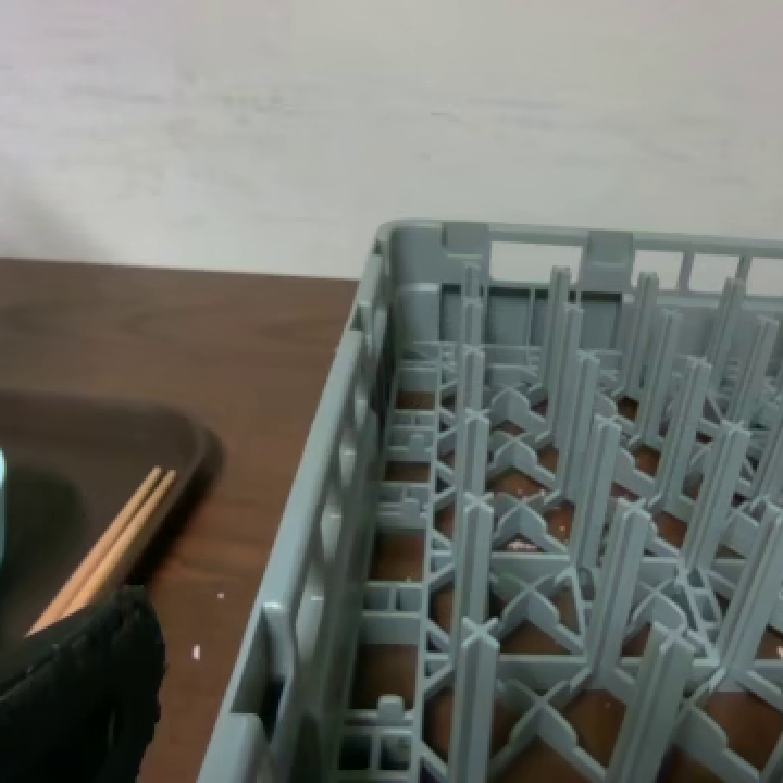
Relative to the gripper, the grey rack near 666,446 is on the right.
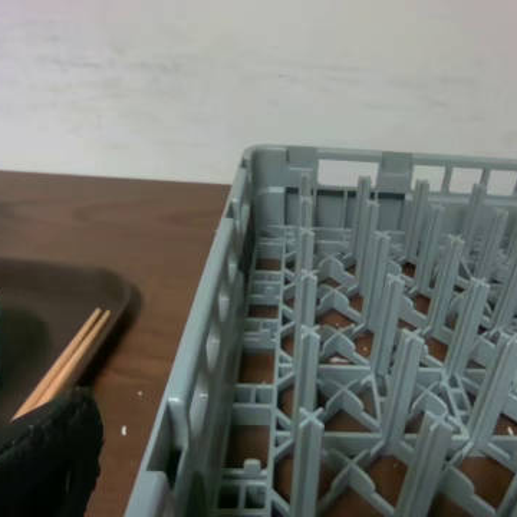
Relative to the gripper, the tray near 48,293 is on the left.
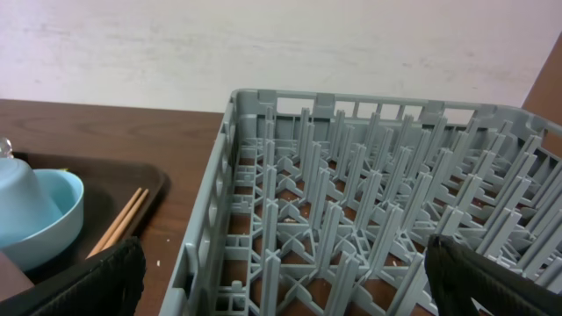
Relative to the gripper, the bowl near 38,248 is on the left.
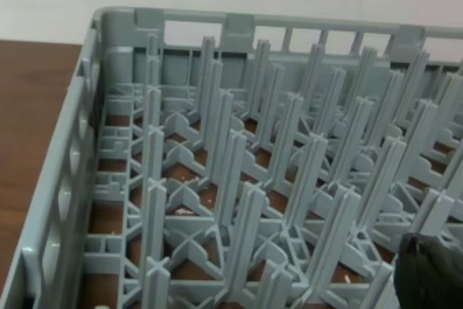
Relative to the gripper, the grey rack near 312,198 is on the right.
